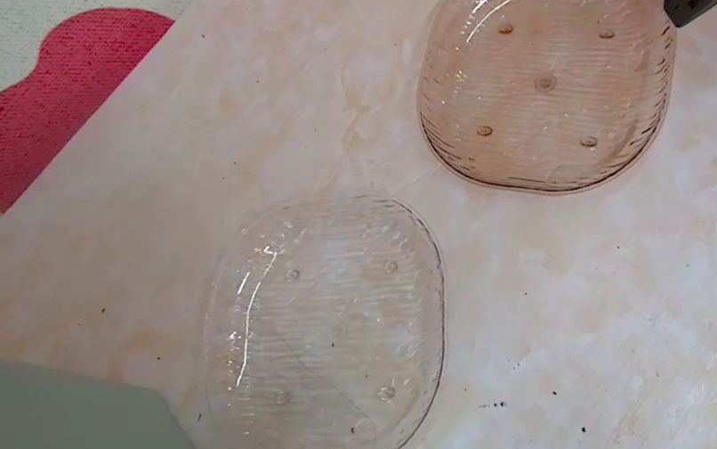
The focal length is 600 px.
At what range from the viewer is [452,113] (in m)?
0.36

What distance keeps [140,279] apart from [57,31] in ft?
0.57

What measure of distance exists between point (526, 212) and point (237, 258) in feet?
0.60

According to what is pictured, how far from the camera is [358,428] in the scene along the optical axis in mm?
334

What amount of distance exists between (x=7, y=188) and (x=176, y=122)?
5.67 inches

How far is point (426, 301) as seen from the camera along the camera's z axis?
338mm

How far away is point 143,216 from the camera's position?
44.4 centimetres

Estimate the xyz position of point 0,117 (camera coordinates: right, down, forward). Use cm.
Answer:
(-23.7, -7.0, 47.4)

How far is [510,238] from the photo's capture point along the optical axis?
32.6cm

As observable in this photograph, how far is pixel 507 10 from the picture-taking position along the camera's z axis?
1.208 feet

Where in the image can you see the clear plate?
(323, 336)

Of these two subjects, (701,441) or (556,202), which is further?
(556,202)

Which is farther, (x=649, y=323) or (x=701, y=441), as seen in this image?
(x=649, y=323)

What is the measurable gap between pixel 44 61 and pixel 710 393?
1.539ft

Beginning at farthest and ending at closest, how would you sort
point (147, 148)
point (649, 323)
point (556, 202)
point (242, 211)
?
1. point (147, 148)
2. point (242, 211)
3. point (556, 202)
4. point (649, 323)

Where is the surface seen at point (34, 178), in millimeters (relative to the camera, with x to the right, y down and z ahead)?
(-235, -33, 514)

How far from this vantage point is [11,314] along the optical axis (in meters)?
0.47

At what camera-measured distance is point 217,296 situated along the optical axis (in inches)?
15.72
